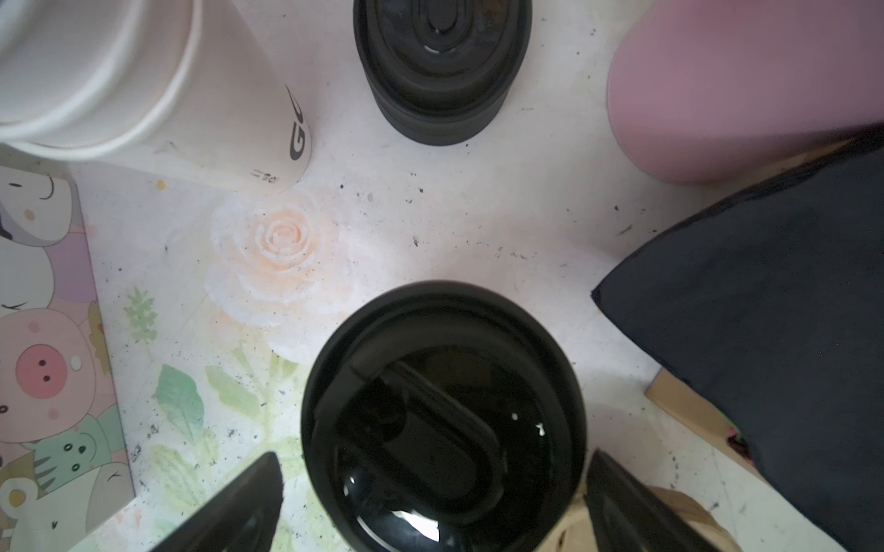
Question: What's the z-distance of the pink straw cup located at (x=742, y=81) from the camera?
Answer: about 117 millimetres

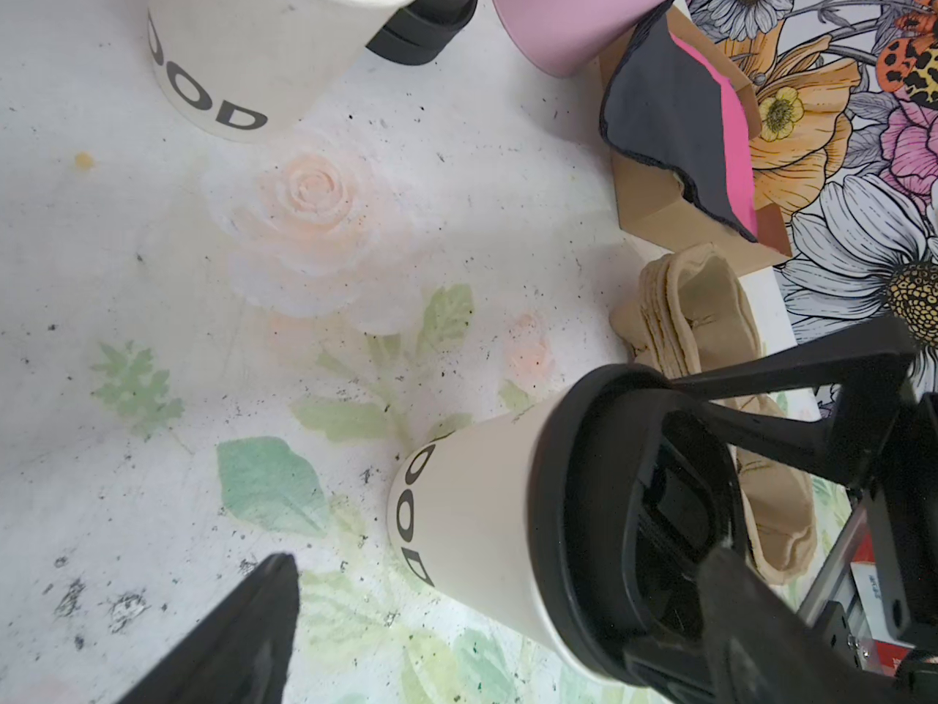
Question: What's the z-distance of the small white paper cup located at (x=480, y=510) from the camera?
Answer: about 169 millimetres

